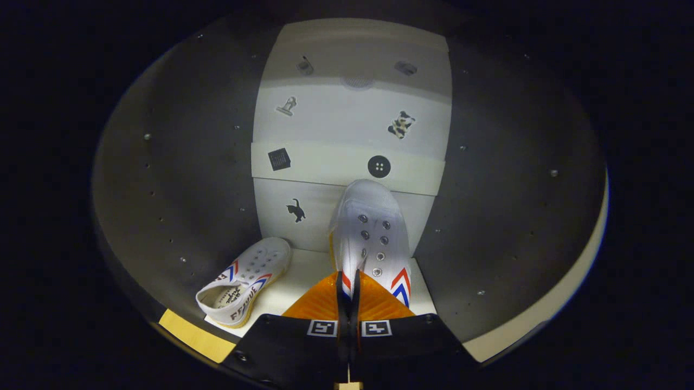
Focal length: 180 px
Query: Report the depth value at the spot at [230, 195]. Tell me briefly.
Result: Around 25.2cm.
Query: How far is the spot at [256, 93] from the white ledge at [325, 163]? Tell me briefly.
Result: approx 21.7cm
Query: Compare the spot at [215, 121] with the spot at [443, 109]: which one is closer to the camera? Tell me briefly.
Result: Should be the spot at [215, 121].
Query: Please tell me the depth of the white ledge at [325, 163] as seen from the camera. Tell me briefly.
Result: About 29.9cm.
